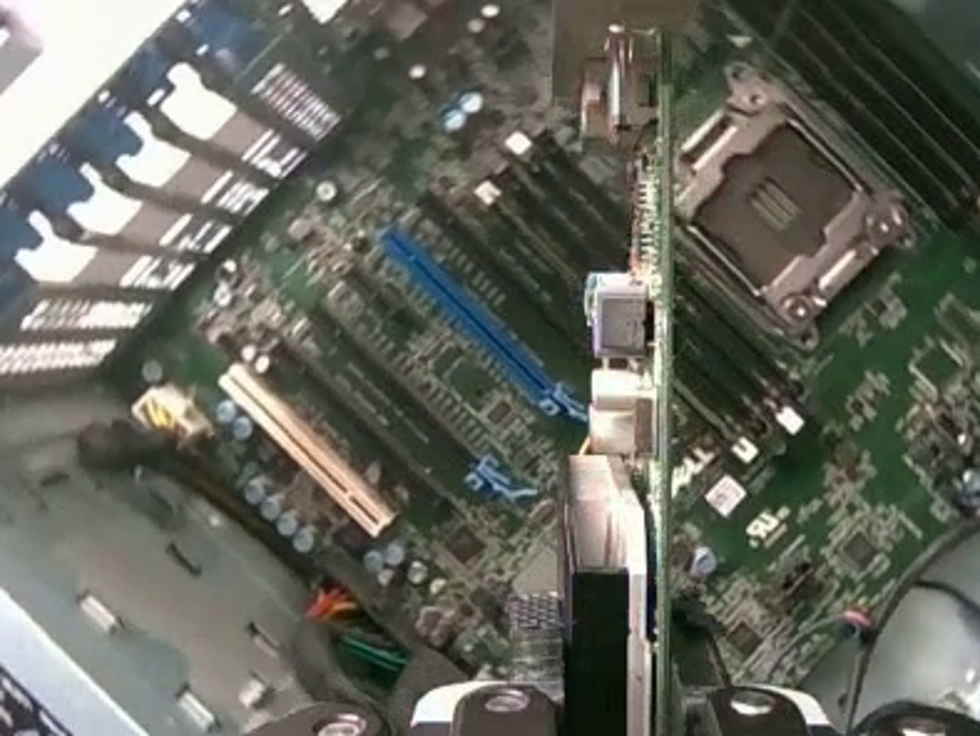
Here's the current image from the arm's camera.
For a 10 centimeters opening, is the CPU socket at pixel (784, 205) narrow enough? Yes.
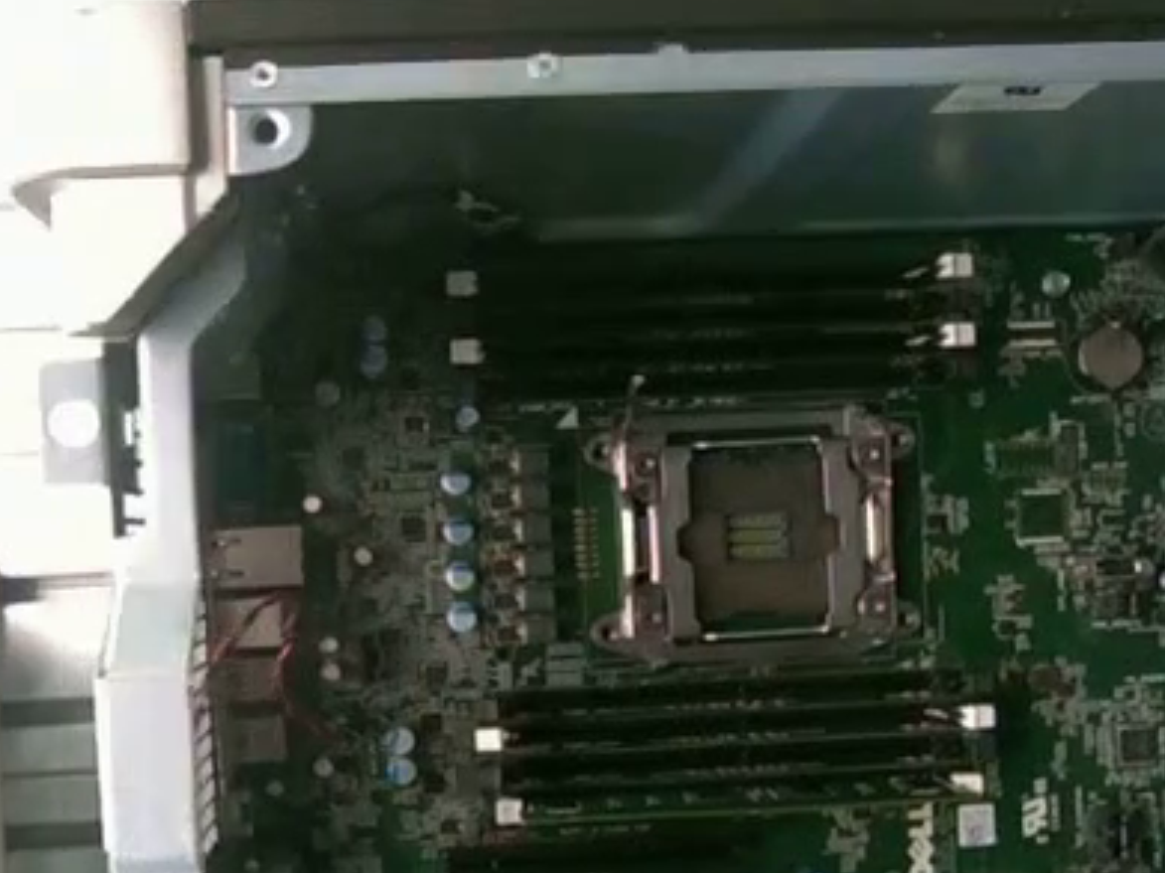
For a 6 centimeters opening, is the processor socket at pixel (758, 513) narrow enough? No.
